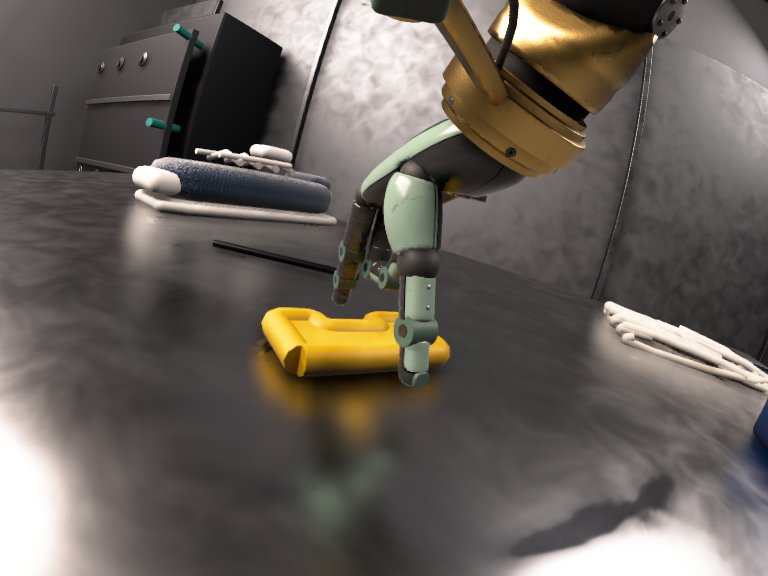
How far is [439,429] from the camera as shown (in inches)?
6.26

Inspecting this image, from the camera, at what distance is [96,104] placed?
108.2cm

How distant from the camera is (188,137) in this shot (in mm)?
1031

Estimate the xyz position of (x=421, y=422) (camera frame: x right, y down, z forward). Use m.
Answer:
(0.017, 0.061, 0.161)

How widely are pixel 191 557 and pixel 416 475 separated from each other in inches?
3.27

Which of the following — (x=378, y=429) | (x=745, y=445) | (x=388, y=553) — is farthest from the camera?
(x=745, y=445)

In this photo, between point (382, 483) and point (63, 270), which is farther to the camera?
point (63, 270)

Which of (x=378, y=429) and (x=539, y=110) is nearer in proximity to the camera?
(x=539, y=110)

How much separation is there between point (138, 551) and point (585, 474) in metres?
0.174

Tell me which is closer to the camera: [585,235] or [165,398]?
[165,398]

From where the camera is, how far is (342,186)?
128.4cm

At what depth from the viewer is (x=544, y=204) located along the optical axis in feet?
3.509

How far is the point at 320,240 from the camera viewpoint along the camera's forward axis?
22.34 inches

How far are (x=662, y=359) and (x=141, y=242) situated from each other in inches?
24.42

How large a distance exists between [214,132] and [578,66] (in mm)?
1301

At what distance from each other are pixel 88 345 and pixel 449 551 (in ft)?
0.566

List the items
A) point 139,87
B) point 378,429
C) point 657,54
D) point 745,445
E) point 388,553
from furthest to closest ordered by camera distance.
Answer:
point 139,87, point 657,54, point 745,445, point 378,429, point 388,553

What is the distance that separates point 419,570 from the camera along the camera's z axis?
0.084 meters

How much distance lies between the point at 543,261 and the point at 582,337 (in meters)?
0.769

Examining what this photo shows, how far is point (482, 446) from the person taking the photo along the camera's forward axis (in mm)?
152

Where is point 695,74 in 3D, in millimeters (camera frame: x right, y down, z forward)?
(1046, -717, 799)

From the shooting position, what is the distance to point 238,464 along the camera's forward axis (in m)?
0.107

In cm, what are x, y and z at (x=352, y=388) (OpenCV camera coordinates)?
(-1.5, 4.9, 17.6)
